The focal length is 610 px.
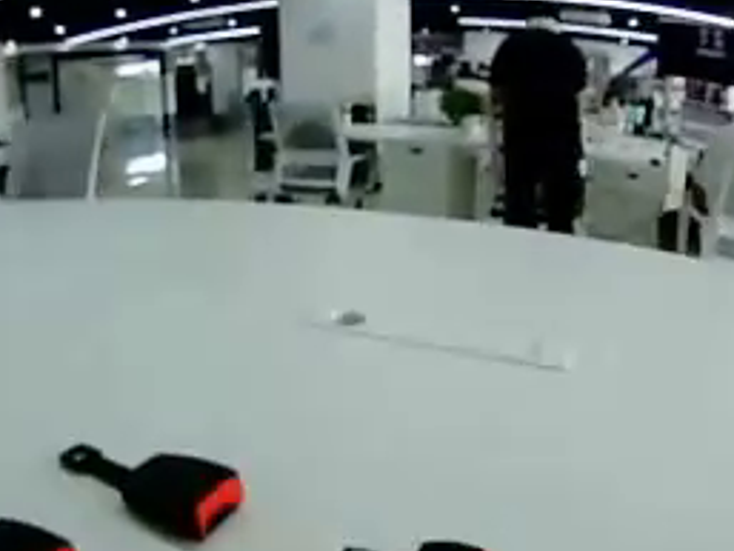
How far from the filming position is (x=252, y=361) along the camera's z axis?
0.58 m

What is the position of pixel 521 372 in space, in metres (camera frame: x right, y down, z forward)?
(0.151, 0.090, 0.570)

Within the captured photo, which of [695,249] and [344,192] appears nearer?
[695,249]

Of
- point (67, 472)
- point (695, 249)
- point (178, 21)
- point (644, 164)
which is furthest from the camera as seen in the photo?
point (178, 21)

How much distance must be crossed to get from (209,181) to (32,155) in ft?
11.98

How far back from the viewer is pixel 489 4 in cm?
588.0

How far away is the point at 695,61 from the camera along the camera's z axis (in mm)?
3056

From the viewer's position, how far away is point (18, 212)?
1495 mm

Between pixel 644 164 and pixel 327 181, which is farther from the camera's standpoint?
pixel 327 181

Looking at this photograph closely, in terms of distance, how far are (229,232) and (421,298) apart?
1.597 ft

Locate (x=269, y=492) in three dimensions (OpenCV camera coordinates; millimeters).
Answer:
(-64, 145, 383)

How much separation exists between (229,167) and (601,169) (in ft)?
11.40

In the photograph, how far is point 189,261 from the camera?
3.069 ft

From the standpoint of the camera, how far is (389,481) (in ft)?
1.31

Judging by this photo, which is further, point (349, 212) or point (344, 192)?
point (344, 192)

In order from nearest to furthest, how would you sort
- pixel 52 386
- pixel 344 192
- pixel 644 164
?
1. pixel 52 386
2. pixel 644 164
3. pixel 344 192

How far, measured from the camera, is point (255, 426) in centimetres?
46.3

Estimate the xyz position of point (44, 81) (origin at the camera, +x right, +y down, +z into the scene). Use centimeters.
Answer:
(-329.6, -220.2, 553.6)

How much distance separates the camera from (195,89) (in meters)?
5.90

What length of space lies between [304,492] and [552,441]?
20.4 cm

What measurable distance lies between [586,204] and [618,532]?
10.058ft

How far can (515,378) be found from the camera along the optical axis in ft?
1.82

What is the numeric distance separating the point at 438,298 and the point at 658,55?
11.184 ft
